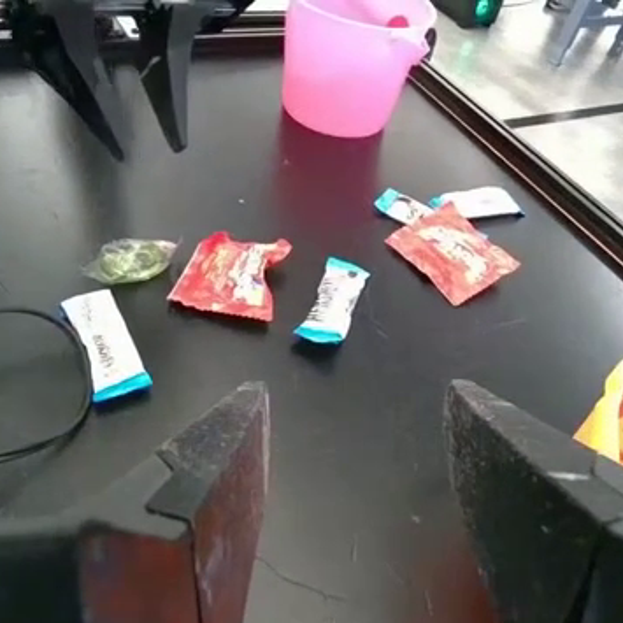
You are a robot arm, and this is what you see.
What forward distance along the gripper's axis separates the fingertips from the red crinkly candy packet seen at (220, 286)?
278 millimetres
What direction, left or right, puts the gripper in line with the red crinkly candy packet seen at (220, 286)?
Left
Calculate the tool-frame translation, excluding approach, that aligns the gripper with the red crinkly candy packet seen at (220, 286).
Left 70 millimetres / down 68 millimetres
